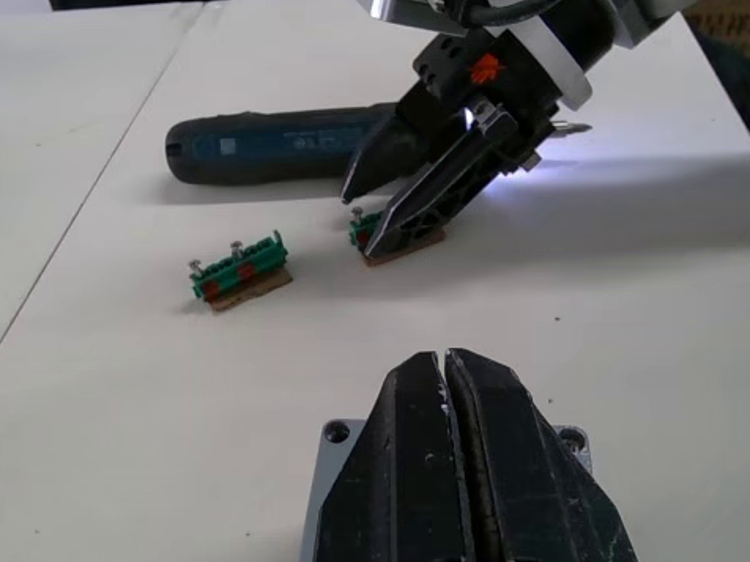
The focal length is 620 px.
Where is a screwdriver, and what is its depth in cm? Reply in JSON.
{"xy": [295, 137], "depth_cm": 33.0}
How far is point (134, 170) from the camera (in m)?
0.394
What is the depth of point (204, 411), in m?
0.265
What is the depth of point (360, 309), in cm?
29.0
